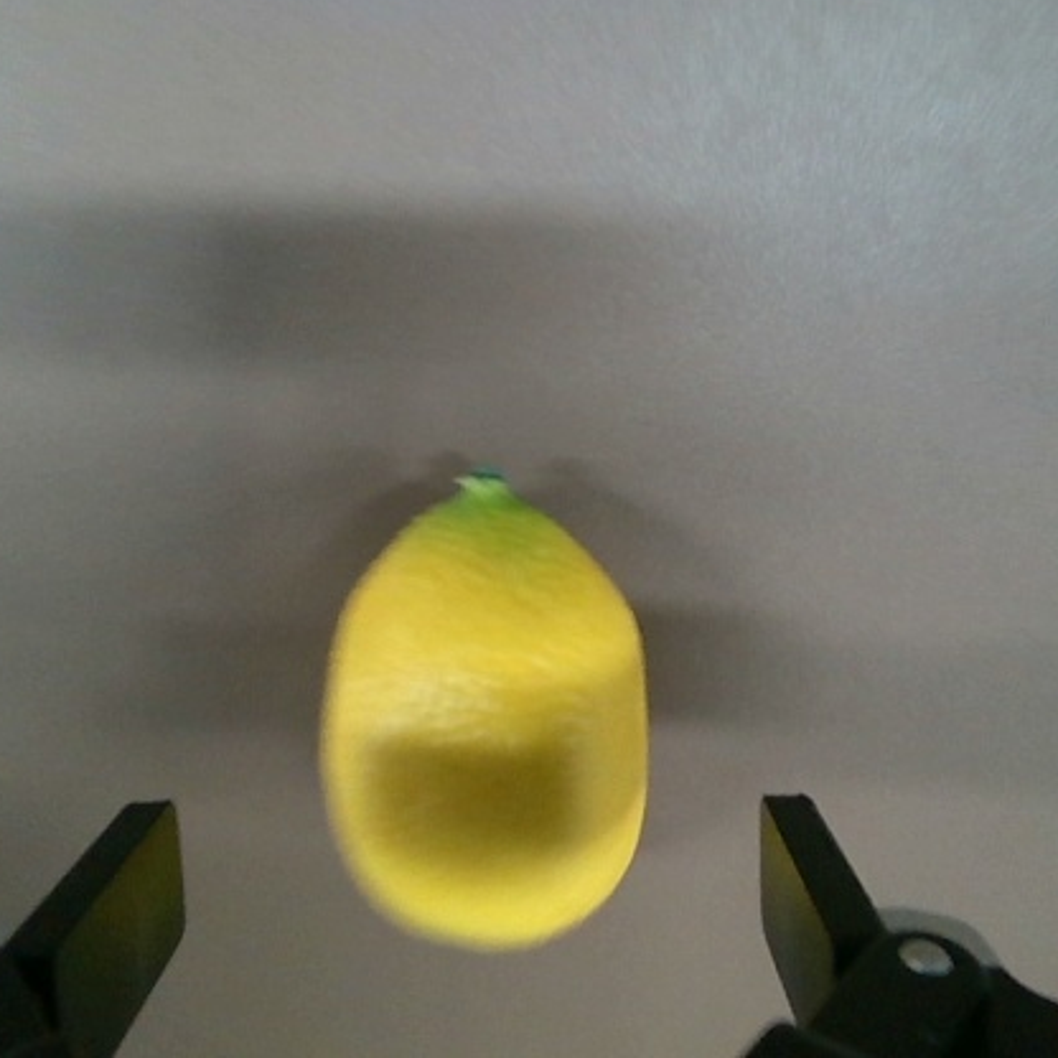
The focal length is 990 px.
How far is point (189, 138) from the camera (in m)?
0.201
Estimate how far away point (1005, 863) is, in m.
0.234
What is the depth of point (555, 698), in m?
0.170
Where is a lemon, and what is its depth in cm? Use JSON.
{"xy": [484, 708], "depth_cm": 16.8}
